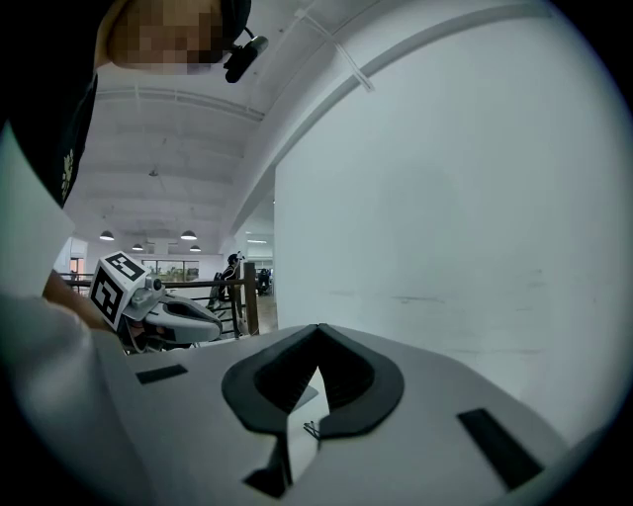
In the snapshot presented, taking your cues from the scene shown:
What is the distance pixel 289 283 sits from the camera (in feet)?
3.321

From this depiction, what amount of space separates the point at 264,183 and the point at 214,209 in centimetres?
425.3

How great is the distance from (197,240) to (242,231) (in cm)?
179.0

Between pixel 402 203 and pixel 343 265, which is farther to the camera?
pixel 343 265

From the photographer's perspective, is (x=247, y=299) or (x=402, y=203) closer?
(x=402, y=203)

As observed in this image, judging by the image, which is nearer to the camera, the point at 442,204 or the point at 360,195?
the point at 442,204

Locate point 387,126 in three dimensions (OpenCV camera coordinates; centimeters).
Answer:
(27.8, -50.9, 47.1)

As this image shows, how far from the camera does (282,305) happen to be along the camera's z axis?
1098 mm

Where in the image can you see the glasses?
(313, 430)

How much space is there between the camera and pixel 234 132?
209.6 cm

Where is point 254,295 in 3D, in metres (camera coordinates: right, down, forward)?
(-0.970, 0.674, 2.106)

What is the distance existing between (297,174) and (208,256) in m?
4.682

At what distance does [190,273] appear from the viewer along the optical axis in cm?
379.0

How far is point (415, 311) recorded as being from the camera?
398mm

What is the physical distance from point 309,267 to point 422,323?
1.995 ft

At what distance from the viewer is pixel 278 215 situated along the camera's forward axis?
3.914ft

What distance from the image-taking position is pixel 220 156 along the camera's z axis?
8.462 ft

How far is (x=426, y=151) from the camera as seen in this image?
1.217 ft
